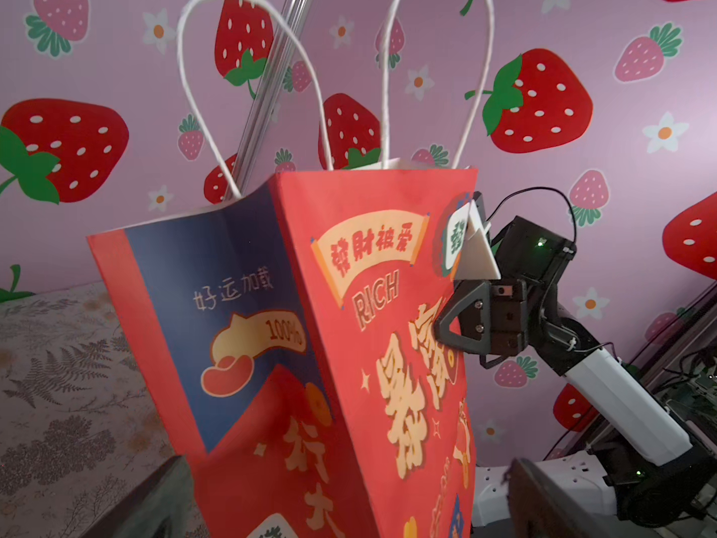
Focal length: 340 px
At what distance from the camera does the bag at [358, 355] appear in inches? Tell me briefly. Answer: Around 5.6 inches.
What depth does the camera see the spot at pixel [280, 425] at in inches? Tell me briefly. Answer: Approximately 5.8 inches.
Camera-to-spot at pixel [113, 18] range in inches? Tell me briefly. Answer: That's 20.0 inches.
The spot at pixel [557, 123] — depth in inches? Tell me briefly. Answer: Somewhere near 24.1 inches.
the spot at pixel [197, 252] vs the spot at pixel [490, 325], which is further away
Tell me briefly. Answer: The more distant is the spot at pixel [490, 325].
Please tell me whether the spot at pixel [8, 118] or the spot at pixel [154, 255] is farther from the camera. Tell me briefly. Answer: the spot at pixel [8, 118]
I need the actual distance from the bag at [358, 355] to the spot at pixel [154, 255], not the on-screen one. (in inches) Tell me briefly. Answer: That's roughly 3.3 inches.
